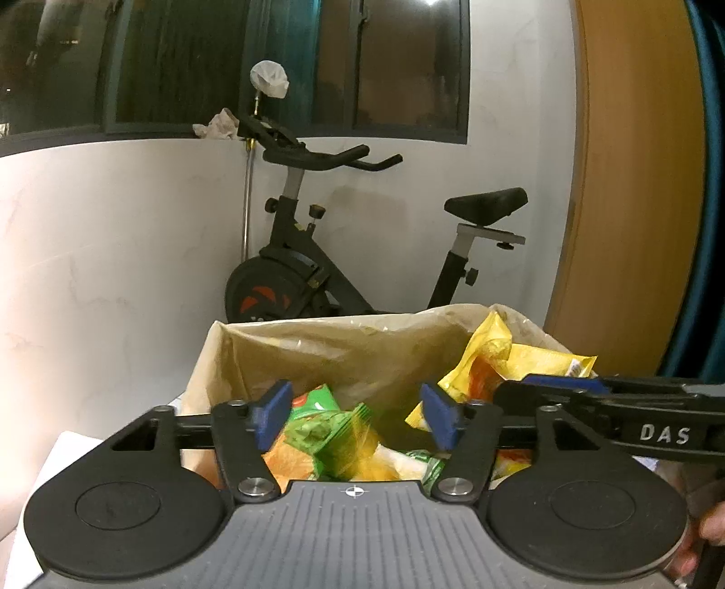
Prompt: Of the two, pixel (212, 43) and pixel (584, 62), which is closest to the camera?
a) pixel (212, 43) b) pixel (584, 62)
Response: b) pixel (584, 62)

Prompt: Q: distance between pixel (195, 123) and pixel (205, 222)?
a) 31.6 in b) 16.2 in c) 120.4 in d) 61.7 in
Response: b) 16.2 in

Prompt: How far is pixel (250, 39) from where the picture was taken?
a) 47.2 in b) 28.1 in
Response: a) 47.2 in

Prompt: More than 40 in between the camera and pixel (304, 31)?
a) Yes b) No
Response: a) Yes

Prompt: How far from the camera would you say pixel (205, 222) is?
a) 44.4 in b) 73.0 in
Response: a) 44.4 in

